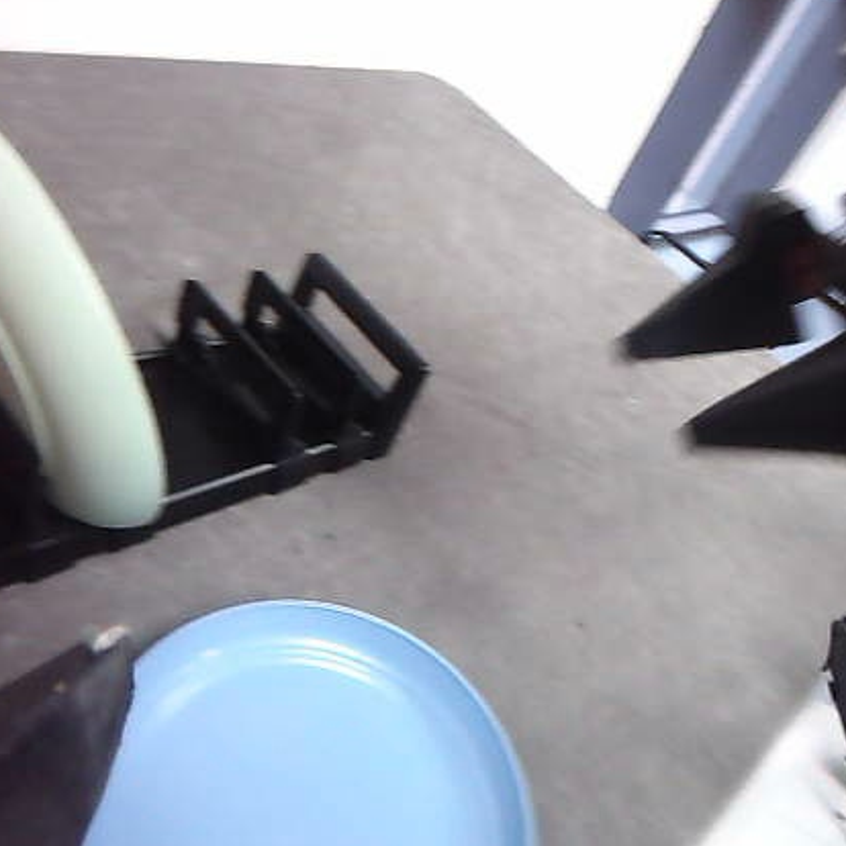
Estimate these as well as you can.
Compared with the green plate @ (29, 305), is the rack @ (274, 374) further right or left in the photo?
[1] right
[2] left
[1] right
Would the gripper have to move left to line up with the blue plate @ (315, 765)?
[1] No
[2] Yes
[2] Yes
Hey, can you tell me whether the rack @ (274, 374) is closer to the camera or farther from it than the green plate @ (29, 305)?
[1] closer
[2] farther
[2] farther
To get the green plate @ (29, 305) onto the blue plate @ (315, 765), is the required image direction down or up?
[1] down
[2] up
[1] down
